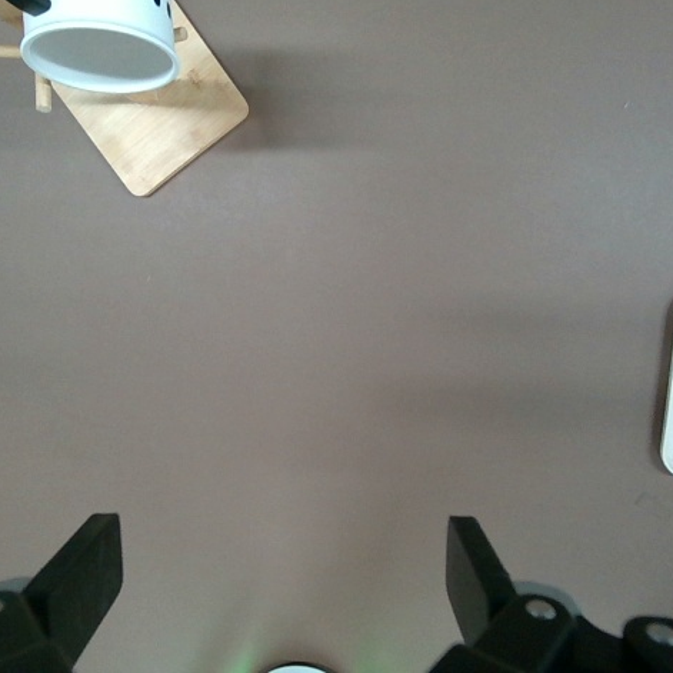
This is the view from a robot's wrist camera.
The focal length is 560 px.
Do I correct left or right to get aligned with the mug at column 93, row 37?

left

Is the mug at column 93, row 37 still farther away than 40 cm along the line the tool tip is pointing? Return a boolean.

false

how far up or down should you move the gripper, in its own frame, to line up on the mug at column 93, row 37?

23.3 cm up

